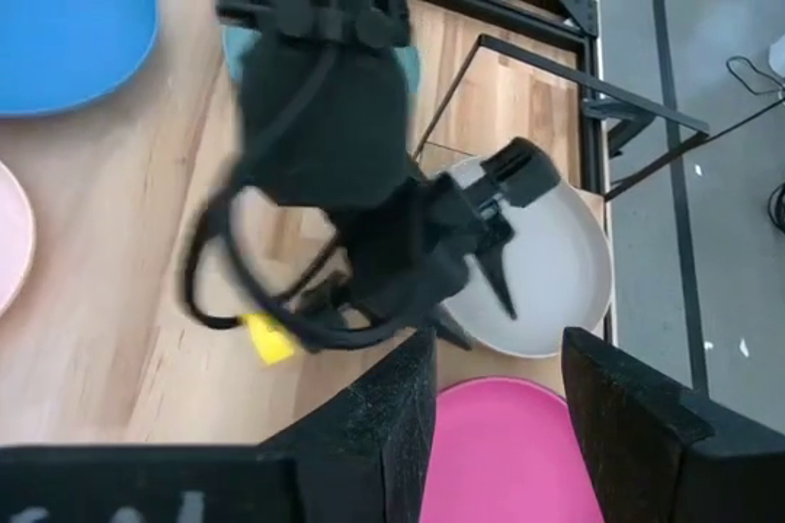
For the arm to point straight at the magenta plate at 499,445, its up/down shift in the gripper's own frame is 19.3 centimetres down.
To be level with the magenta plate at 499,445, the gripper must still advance 18.3 centimetres.
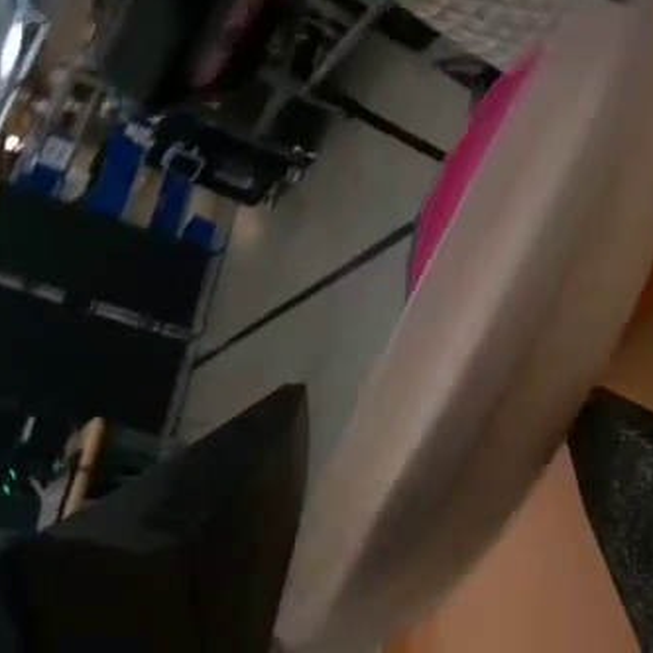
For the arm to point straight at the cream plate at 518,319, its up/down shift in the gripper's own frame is 2.1 centimetres up.
